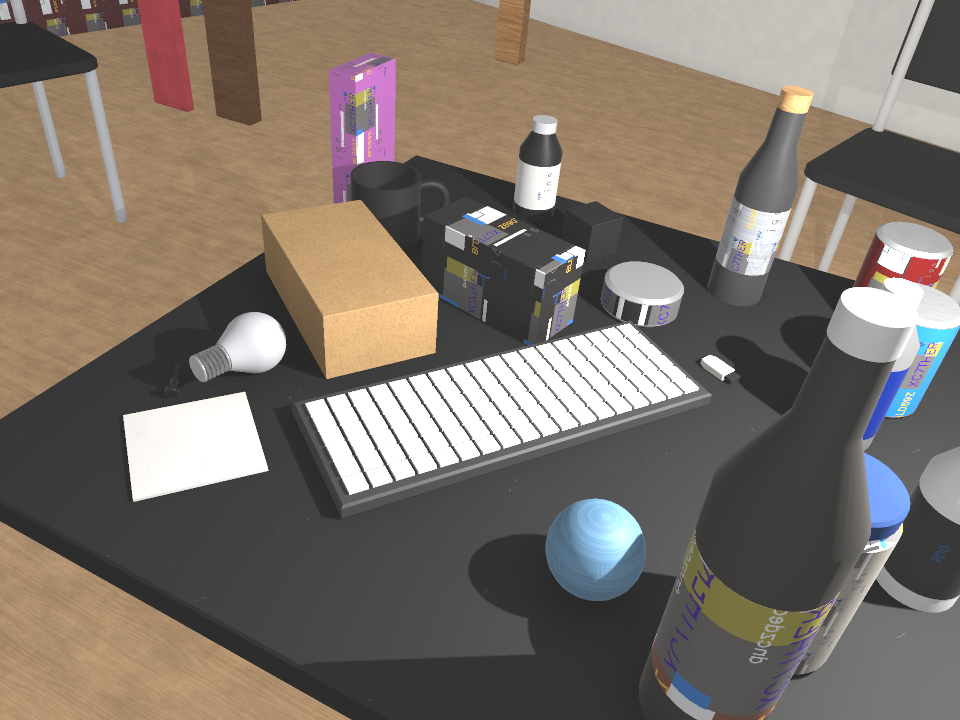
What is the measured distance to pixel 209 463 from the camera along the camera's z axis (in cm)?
63.1

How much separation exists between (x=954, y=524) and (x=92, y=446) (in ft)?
2.093

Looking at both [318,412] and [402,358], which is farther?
[402,358]

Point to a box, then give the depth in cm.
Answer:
(361, 117), 92.5 cm

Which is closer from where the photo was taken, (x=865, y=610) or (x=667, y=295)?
(x=865, y=610)

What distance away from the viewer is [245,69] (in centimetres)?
281.0

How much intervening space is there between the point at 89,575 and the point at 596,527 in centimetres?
113.0

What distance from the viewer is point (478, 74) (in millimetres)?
3610

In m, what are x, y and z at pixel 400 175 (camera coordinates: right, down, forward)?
(-0.094, -0.219, 0.942)

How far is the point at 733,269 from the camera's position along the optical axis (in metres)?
0.865

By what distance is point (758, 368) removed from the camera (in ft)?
2.608

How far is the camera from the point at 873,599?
57.8cm

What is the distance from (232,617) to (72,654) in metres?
0.887

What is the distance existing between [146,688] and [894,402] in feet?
3.591

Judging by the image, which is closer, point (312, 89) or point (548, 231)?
point (548, 231)

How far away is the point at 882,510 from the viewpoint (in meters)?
0.443

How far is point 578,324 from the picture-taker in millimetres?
833

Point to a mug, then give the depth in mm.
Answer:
(394, 202), 885 mm

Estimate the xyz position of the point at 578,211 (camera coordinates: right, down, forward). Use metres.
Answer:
(0.116, -0.175, 0.935)
